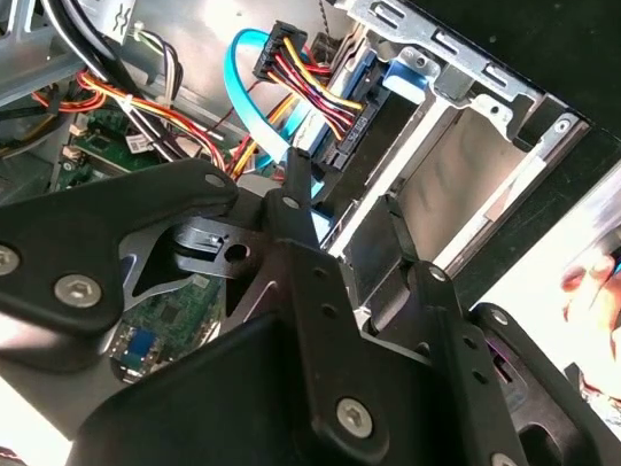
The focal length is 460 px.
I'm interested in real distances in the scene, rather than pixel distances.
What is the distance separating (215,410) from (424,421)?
0.122 ft

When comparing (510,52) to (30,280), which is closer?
(30,280)

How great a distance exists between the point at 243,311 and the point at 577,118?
0.14 metres

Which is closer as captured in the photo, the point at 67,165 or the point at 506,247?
the point at 506,247

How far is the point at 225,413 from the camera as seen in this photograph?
6.5 centimetres

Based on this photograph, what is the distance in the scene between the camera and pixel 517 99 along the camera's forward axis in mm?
173

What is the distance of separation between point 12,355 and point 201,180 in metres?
0.06

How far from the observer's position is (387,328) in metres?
0.12

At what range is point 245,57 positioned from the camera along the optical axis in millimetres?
325

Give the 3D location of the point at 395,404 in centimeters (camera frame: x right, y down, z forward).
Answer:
(1.5, 3.0, 8.0)

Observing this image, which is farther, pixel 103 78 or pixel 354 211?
pixel 103 78

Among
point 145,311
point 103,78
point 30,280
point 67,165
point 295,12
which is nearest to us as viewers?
point 30,280

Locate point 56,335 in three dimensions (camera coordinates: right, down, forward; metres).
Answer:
(-0.036, 0.015, 0.064)

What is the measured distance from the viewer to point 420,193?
1.071 ft

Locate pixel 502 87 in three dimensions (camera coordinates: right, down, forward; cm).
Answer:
(6.9, -5.3, 16.4)

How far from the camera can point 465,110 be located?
12.13 inches

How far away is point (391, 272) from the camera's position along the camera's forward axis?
0.13 m

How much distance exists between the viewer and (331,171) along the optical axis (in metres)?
0.20

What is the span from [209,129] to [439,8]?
238mm

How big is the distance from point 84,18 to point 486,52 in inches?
7.07

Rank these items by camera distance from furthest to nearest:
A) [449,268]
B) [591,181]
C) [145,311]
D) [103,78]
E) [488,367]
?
[145,311] → [103,78] → [449,268] → [591,181] → [488,367]

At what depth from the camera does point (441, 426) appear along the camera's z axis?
80mm

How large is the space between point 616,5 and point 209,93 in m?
0.27
